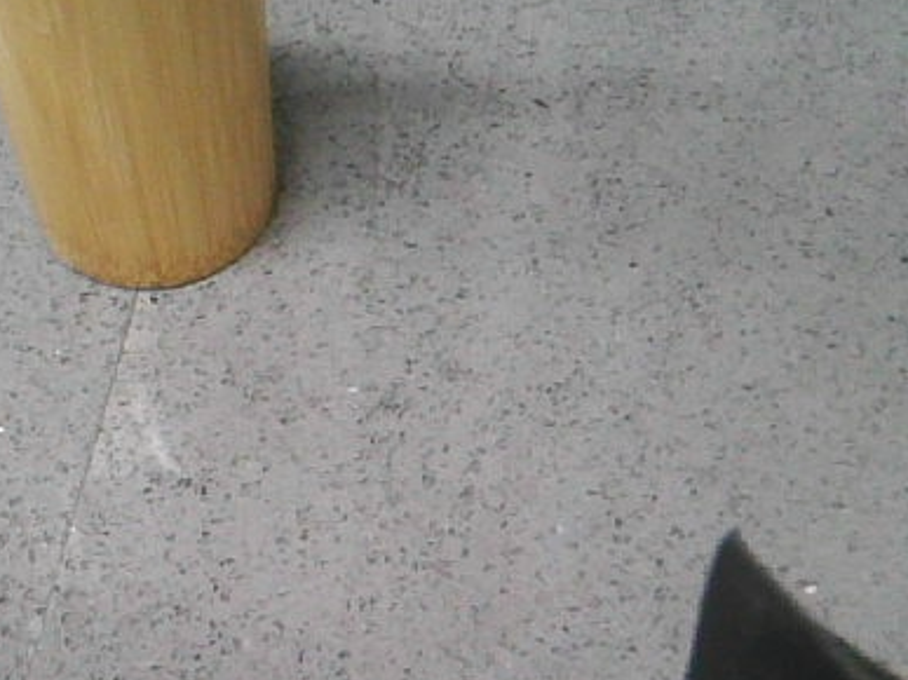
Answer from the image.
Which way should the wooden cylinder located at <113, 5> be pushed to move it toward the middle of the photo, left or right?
right
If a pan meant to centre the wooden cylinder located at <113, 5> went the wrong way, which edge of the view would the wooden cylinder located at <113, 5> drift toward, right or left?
left
